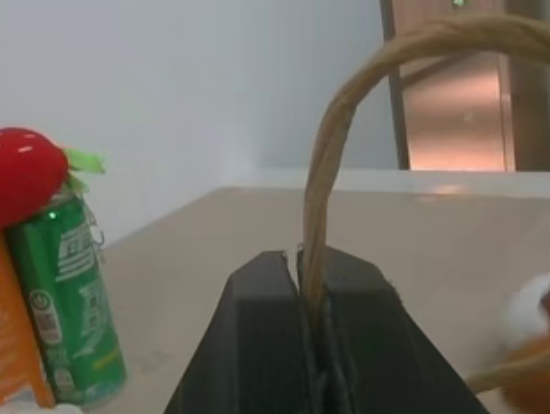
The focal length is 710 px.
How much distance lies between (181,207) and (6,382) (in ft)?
1.558

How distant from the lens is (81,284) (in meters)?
0.451

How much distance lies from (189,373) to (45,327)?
0.404 m

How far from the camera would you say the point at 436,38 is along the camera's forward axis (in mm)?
75

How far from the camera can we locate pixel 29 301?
0.445m

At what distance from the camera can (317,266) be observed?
0.268ft

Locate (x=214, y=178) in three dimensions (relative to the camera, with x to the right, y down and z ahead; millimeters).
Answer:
(-80, -37, 924)

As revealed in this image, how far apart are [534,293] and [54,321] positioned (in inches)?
11.56

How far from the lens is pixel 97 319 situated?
0.458 metres

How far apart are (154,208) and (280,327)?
30.95 inches

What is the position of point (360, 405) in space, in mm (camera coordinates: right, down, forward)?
(8, 18, 62)

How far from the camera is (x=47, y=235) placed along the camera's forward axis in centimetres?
43.9

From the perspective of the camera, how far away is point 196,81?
0.891 metres

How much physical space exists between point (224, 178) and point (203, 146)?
0.058m

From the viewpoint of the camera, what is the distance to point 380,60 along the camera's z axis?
7.7cm

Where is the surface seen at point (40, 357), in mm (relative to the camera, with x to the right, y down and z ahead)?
(-150, 96, 441)

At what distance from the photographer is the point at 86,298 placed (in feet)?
1.486
